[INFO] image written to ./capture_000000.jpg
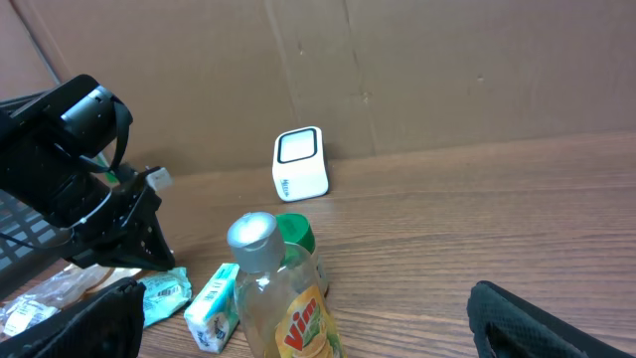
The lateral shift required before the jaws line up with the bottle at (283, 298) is 0.019 meters left.
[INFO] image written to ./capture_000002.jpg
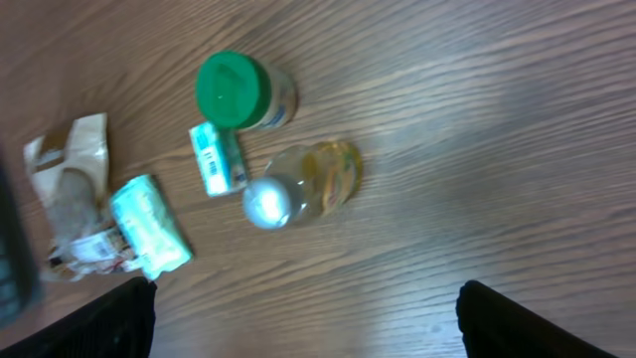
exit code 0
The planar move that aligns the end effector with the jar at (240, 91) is 0.065 meters left and 0.024 meters up.
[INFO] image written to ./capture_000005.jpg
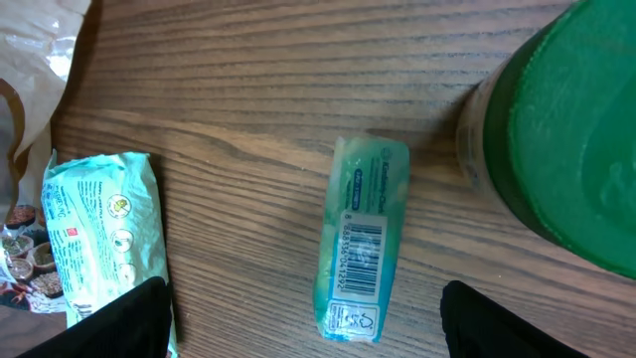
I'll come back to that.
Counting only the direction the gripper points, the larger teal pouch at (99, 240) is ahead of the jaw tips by 0.076 meters.
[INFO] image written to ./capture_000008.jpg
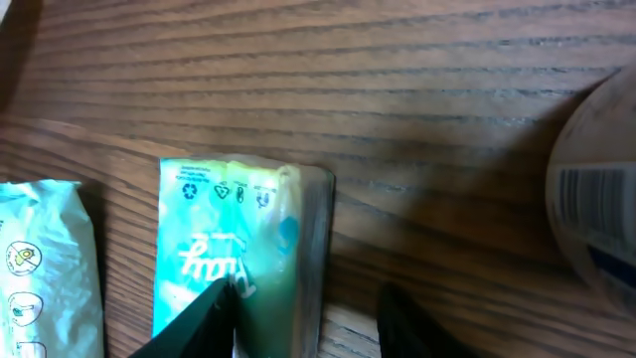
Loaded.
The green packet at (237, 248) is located 0.028 meters from the end effector's fingertips.
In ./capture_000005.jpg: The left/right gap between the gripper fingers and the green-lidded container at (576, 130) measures 0.054 meters right.
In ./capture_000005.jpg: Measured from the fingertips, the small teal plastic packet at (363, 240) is 0.028 meters away.
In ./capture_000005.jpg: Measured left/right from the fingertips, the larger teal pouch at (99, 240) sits 0.122 meters left.
